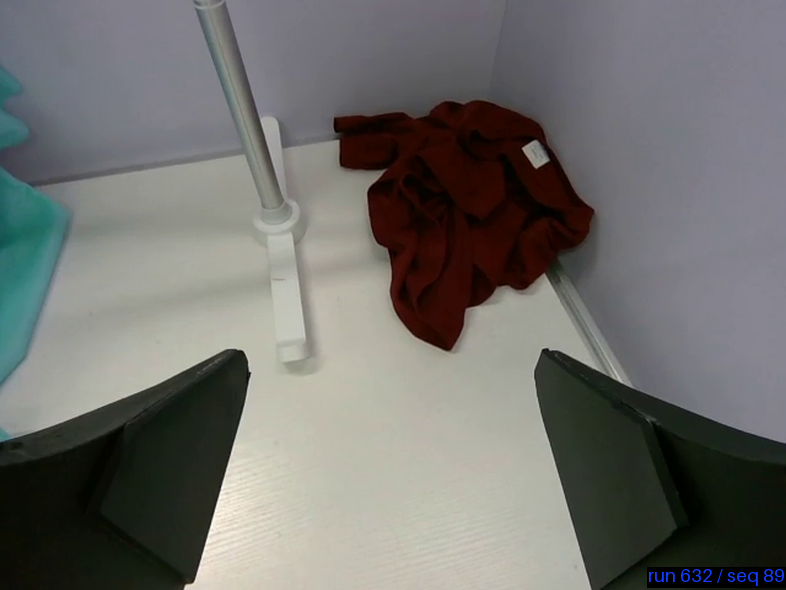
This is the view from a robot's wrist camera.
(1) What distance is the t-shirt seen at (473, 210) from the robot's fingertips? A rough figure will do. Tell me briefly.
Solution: approx 422 mm
